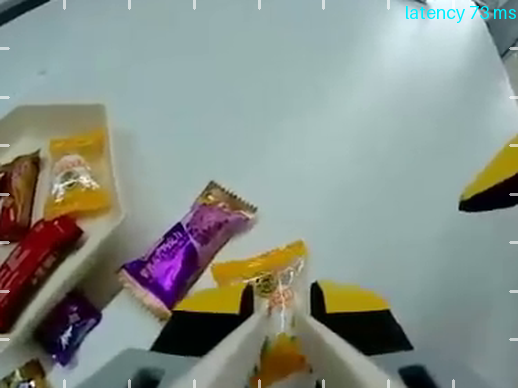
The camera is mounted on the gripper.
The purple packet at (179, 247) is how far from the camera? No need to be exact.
6 in.
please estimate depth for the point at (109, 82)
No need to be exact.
11 in.
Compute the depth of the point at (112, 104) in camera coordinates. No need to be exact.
10 in.
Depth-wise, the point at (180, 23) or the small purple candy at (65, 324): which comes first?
The small purple candy at (65, 324).
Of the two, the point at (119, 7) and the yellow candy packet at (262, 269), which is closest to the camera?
The yellow candy packet at (262, 269).
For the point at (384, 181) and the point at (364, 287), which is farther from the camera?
The point at (384, 181).
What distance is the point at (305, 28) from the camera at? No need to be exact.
15 in.
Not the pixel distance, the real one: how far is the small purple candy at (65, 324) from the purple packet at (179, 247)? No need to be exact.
3 in.
